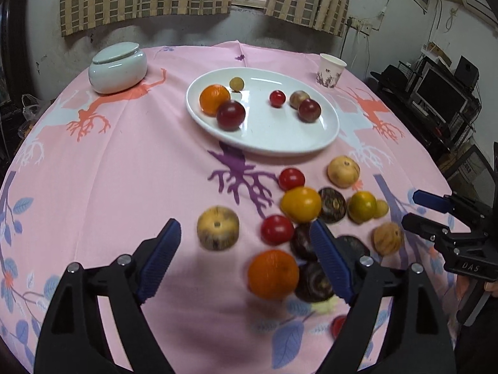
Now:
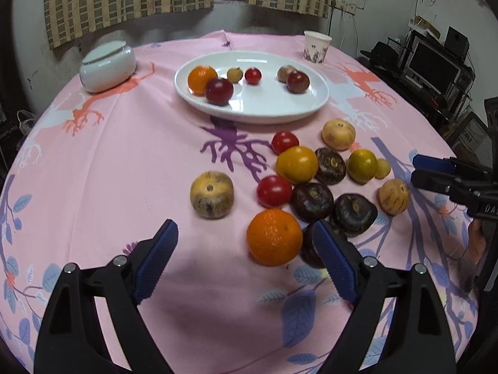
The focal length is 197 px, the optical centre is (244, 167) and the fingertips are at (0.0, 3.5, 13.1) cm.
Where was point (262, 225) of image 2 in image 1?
[263, 263]
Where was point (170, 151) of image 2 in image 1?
[177, 175]
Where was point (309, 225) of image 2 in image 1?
[306, 263]
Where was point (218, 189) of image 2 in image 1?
[225, 226]
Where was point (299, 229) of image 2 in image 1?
[296, 268]
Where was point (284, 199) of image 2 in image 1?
[286, 239]
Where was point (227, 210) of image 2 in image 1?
[232, 245]
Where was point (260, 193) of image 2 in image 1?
[264, 231]
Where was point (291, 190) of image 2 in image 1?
[293, 230]
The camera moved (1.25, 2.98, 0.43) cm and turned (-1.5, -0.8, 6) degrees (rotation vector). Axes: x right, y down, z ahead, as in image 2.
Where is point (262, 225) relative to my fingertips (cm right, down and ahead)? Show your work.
Match in image 1: (263, 263)
Lens distortion: too large to triangulate
Depth by eye ≈ 13.6 cm
Right of the camera = (x − centre x) × depth ÷ focal length = (262 − 244) × 13.6 ÷ 197 = 1.2 cm
Down from the camera = (y − centre y) × depth ÷ focal length = (225 − 167) × 13.6 ÷ 197 = 4.0 cm
From the fingertips = (right, down, depth) − fingertips = (1.2, 4.0, 13.6) − (0.0, 3.5, 13.1) = (1.2, 0.5, 0.5) cm
Between the fingers? yes
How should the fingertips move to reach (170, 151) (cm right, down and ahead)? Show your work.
Match in image 1: (177, 175)
Lens distortion: small
With the camera's turn undone = (177, 175) rotated by (1.5, 0.8, -6) degrees = (181, 177)
Disparity in y = 177 − 151 = 26 px
Pixels from centre = 177 − 167 = 10 px
Depth = (focal length × move down − pixels from centre × move ahead) ÷ disparity = (197 × 2.98 − 10 × 0.43) ÷ 26 = (587.06 − 4.3) ÷ 26 = 582.76 ÷ 26 = 22.4 cm
Right of the camera ≈ -9.0 cm
Down from the camera ≈ -2.0 cm
From the fingertips = (right, down, depth) − fingertips = (-9.0, -2.0, 22.4) − (0.0, 3.5, 13.1) = (-9.0, -5.5, 9.3) cm
Between the fingers? no
